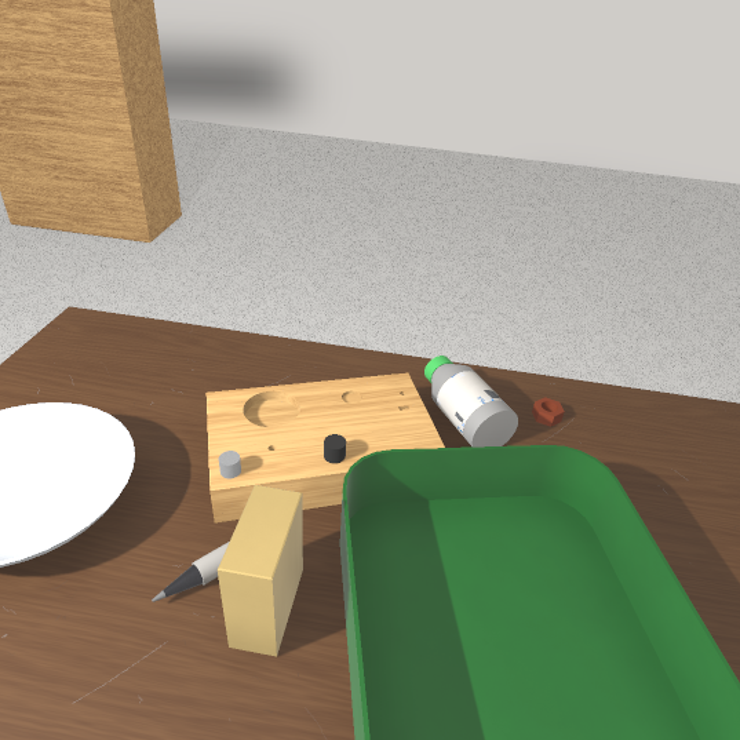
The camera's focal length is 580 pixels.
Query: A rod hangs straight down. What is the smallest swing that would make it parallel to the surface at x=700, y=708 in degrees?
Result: 0°.
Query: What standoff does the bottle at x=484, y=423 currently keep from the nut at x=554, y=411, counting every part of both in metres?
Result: 0.04m.
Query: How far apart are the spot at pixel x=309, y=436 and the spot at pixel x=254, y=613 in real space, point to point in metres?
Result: 0.17m.
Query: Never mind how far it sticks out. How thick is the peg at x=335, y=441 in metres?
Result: 0.02m.
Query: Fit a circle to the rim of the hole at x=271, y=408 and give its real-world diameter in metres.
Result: 0.05m.
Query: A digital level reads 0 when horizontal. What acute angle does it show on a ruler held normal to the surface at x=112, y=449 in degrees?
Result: 45°.
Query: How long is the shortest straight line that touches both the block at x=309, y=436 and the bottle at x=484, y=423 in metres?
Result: 0.02m.
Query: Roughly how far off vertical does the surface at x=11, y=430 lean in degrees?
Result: 44°.
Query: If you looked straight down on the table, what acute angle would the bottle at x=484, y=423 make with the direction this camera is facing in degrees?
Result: 27°.
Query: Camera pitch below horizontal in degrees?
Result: 36°.
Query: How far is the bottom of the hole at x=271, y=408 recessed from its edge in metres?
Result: 0.01m.
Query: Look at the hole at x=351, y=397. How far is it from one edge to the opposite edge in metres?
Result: 0.02m.
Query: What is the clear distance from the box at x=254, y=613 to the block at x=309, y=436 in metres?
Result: 0.04m.
